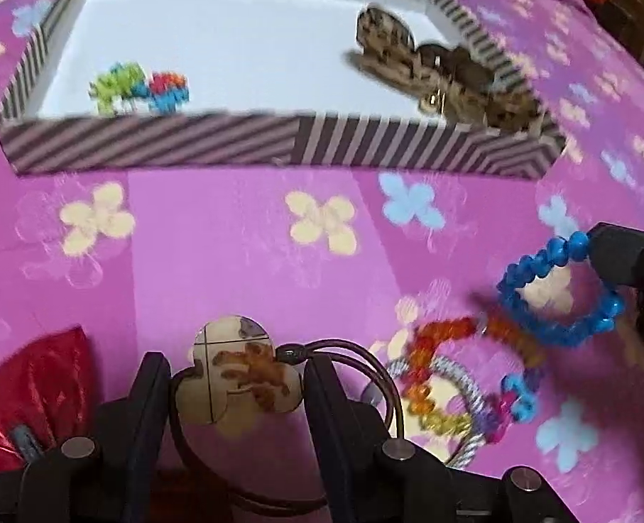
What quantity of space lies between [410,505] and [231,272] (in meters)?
0.135

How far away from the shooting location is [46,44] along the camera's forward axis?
21.1 centimetres

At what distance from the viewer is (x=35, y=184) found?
0.184 metres

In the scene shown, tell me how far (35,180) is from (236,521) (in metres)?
0.186

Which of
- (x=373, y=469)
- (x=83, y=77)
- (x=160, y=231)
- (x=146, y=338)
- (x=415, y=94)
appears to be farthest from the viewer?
(x=415, y=94)

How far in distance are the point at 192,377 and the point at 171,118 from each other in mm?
118

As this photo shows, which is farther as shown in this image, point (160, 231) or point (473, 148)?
point (473, 148)

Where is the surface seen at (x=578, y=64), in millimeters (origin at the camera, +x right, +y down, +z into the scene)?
(345, -247, 455)

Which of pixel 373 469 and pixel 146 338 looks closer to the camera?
pixel 373 469

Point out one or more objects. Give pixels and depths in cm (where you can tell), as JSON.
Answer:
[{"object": "pendant", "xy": [241, 379], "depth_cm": 12.0}, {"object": "blue bracelet", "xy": [554, 290]}, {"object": "tray", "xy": [277, 148], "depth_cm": 21.0}]

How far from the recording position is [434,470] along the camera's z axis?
7.6 cm

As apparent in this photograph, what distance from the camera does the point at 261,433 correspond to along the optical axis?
0.152m

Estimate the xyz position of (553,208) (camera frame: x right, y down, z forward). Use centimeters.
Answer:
(15.9, -3.5, 26.6)

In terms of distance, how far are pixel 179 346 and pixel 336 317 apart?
0.218ft

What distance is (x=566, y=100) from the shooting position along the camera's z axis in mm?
372

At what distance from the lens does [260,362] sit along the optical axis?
0.404ft

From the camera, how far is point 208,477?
136mm

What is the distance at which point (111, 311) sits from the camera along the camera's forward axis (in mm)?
162
